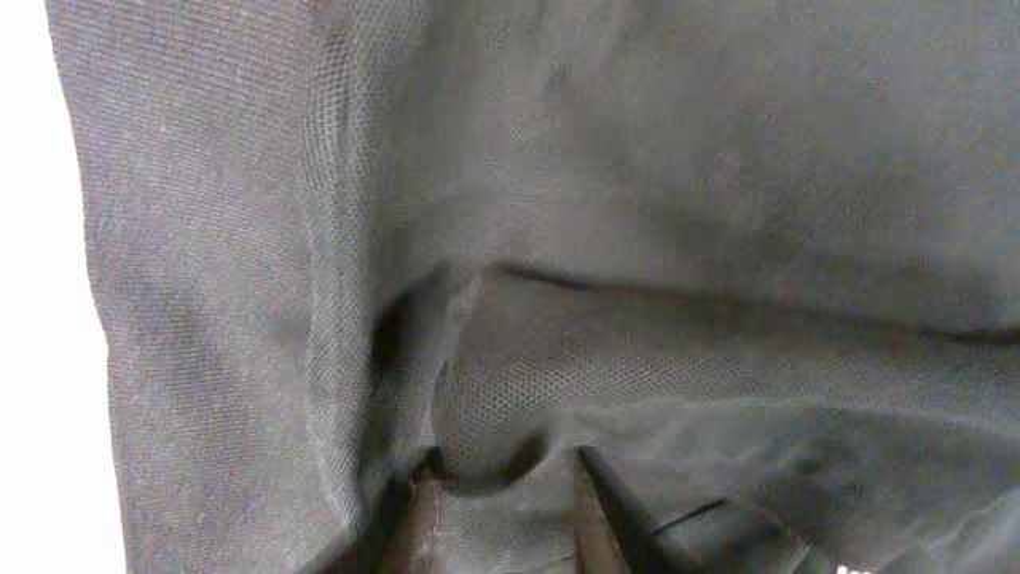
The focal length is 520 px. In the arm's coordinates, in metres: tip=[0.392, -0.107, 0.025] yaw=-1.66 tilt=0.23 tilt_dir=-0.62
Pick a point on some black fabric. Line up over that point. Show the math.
Black fabric: pixel (638, 192)
Where the gripper would land: (496, 420)
Gap right in the picture ~ 0.033 m
Gap up in the picture ~ 0.048 m
Picture right, in the arm's axes = (cos(yaw), sin(yaw)) = (cos(-1.66), sin(-1.66)) = (-0.089, -0.996)
Picture up, in the arm's axes = (-sin(yaw), cos(yaw)) = (0.996, -0.089)
Move = gap right * picture right + gap up * picture up = 0.033 * (-0.089, -0.996) + 0.048 * (0.996, -0.089) = (0.045, -0.037) m
Target = tip + move = (0.392, -0.107) + (0.045, -0.037) = (0.437, -0.144) m
Distance to move = sqrt(0.045**2 + (-0.037)**2) = 0.058 m
Lined up before moving (within 0.02 m)? 0.058 >= 0.02, so no
